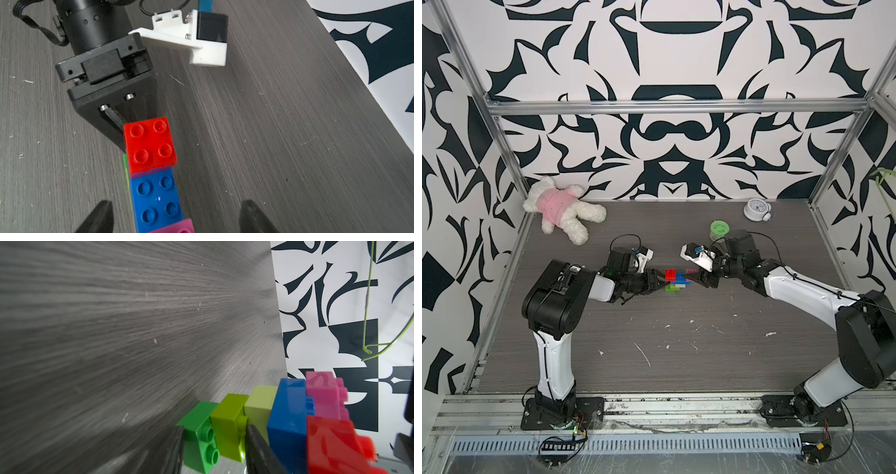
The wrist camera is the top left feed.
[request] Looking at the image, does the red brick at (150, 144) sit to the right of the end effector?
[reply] no
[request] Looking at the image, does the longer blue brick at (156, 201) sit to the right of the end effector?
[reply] no
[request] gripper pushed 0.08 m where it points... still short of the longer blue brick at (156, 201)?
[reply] no
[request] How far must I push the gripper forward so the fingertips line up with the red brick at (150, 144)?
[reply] Around 0.053 m to go.
